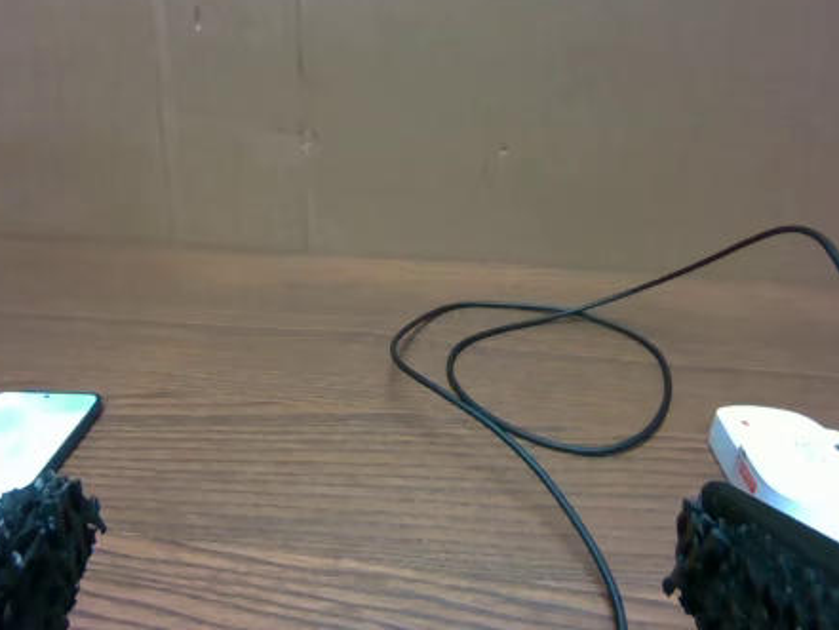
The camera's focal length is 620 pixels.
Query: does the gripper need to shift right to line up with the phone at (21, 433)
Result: No
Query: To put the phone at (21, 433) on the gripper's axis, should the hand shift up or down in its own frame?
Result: Down
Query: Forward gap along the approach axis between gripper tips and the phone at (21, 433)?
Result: ~229 mm
